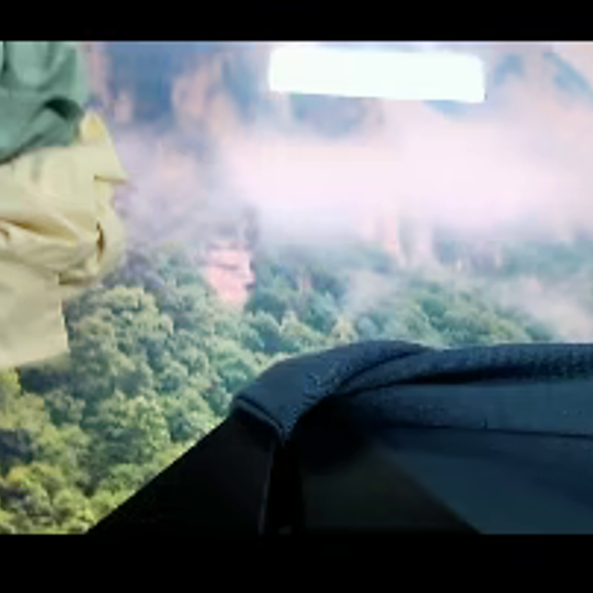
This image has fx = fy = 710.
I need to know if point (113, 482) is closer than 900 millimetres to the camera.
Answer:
yes
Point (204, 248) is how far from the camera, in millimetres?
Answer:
737 millimetres
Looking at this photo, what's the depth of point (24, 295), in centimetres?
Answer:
65.4 centimetres
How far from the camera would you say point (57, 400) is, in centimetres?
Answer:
64.8 centimetres
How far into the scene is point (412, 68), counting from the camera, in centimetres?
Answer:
87.6 centimetres
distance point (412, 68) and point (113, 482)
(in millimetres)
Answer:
599 millimetres
